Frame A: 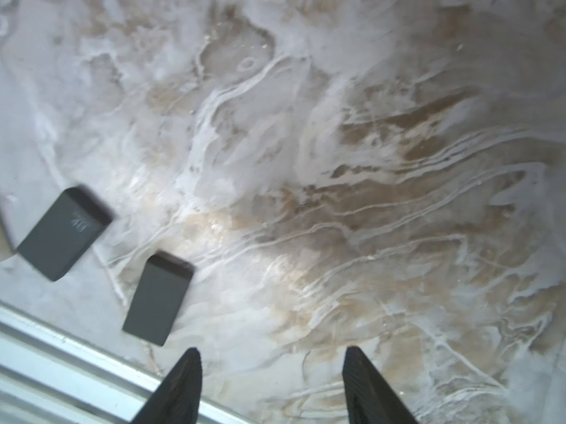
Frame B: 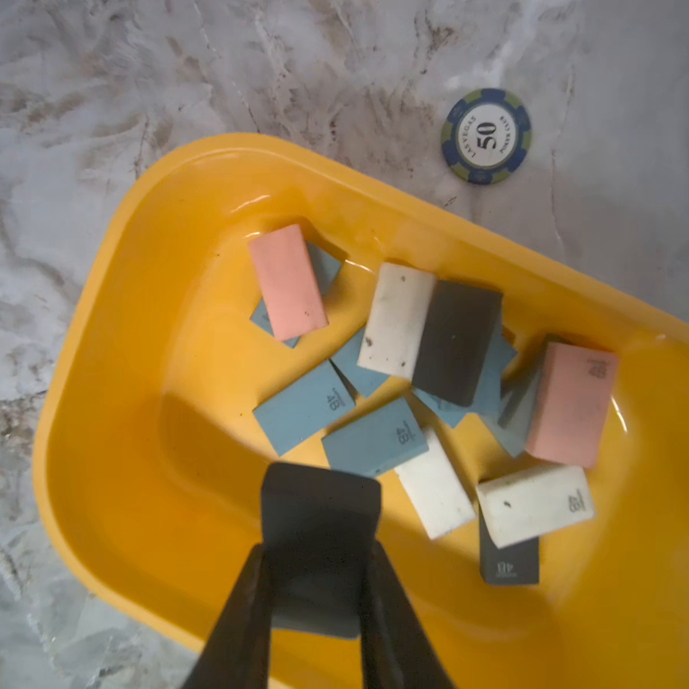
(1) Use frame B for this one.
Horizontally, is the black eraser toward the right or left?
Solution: Right.
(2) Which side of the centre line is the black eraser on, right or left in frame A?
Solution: Left.
